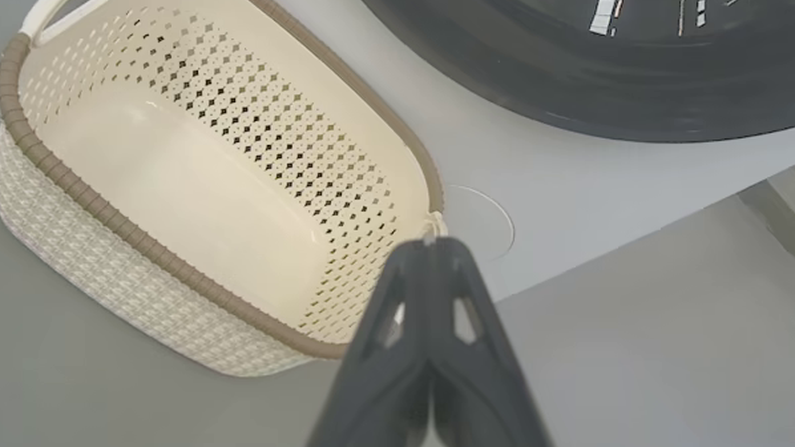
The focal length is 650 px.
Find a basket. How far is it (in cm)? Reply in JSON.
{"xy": [214, 177], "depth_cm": 54.0}
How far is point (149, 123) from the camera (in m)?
0.52
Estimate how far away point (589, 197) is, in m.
0.54
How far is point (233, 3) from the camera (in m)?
0.48
